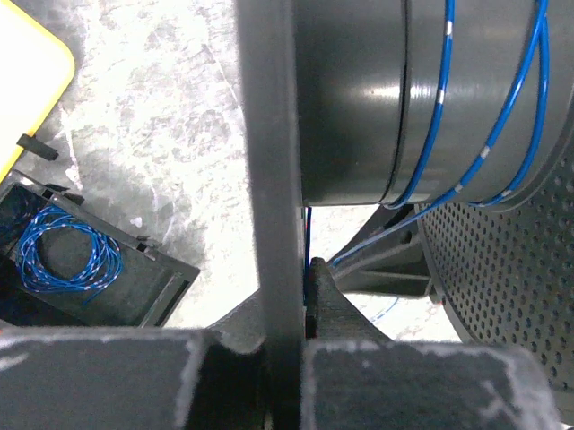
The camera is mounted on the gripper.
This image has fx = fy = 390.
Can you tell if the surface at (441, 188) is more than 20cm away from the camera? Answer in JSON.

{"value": false}

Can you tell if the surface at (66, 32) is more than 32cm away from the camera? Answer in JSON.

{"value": true}

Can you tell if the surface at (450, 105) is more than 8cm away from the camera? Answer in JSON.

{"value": true}

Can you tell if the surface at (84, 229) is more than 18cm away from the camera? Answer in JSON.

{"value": true}

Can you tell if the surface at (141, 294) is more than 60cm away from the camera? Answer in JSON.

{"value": false}

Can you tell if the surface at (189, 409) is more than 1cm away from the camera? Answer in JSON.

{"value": true}

